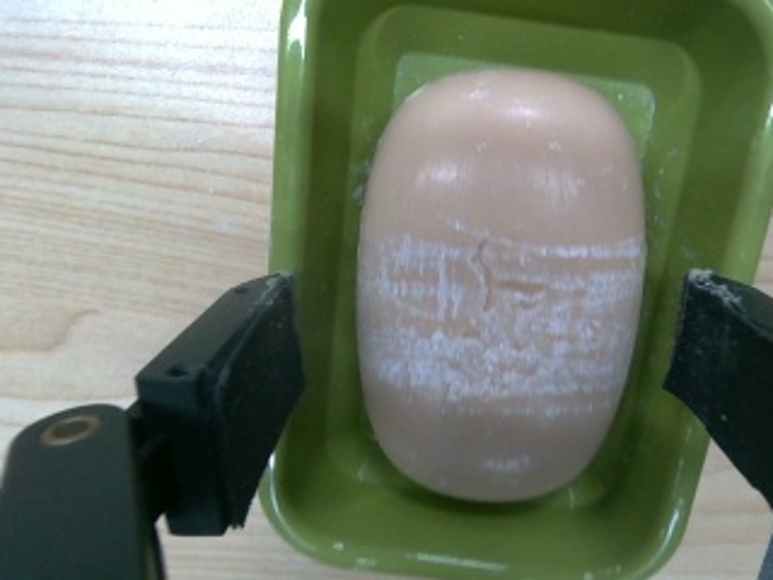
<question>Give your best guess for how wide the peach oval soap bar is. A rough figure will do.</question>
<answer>Somewhere near 5 cm.</answer>
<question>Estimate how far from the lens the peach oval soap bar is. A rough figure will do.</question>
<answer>Around 8 cm.</answer>
